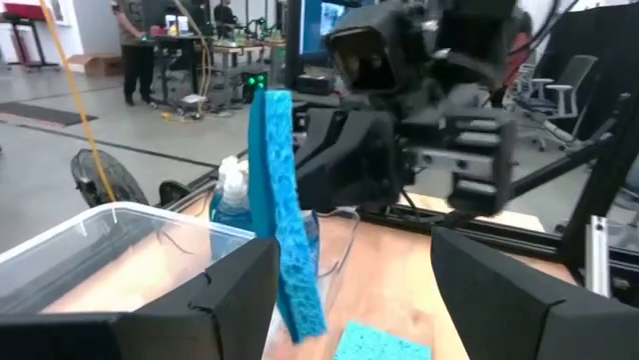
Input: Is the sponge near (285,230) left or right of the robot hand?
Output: left
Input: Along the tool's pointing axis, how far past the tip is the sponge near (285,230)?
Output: approximately 18 mm
